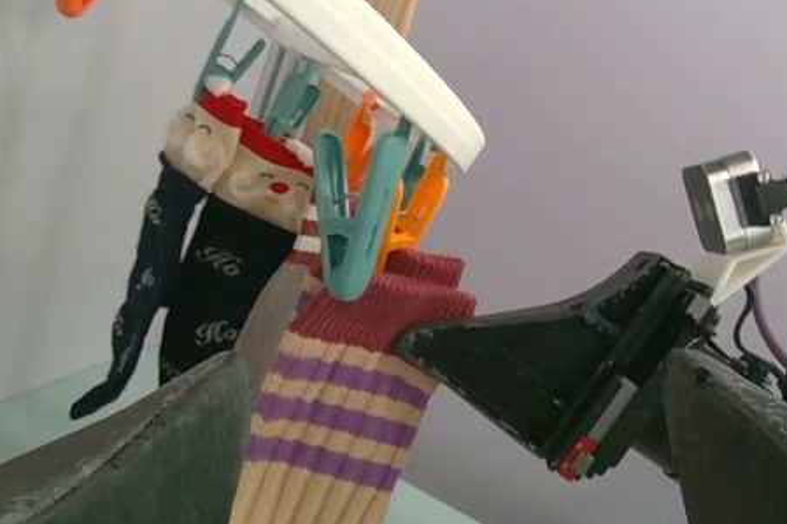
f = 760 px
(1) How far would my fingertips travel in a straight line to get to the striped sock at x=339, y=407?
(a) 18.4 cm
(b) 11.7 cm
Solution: (a)
